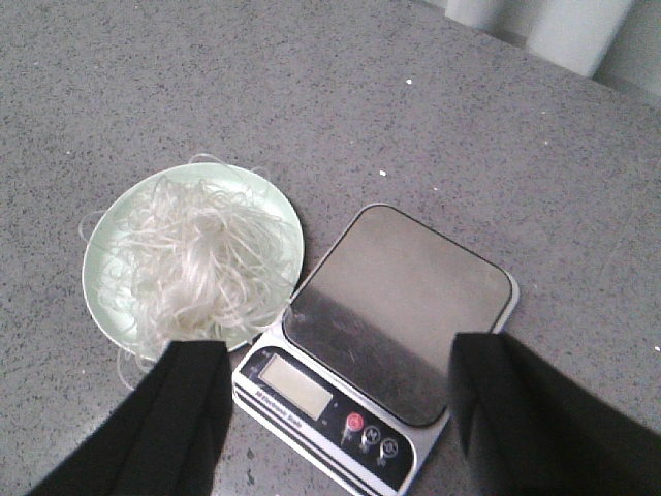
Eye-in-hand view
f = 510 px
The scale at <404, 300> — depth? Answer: 39.0 centimeters
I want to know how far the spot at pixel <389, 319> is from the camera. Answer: 38.4 centimeters
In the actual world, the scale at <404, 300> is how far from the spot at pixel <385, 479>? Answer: 12.5 centimeters
